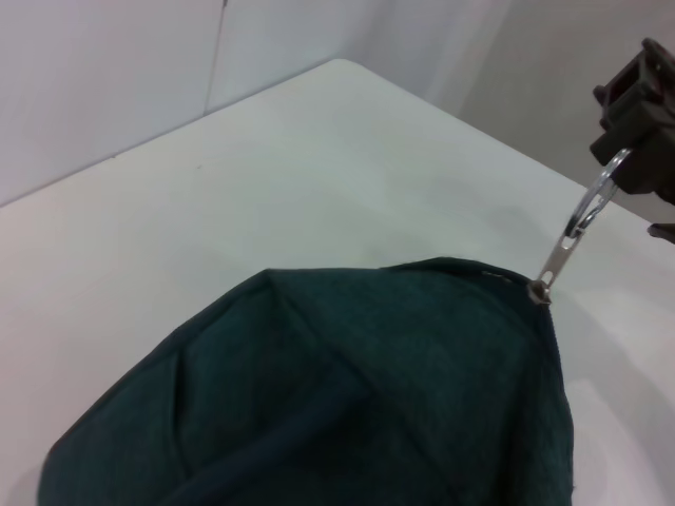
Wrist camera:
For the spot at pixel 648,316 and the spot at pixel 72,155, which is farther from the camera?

The spot at pixel 648,316

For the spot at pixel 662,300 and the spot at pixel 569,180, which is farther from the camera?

The spot at pixel 569,180

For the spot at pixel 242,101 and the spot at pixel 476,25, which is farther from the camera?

The spot at pixel 476,25

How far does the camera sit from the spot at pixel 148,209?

48.0 cm

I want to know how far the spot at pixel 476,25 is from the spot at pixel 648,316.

83.2 cm

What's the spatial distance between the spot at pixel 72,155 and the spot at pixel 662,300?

52.1 cm

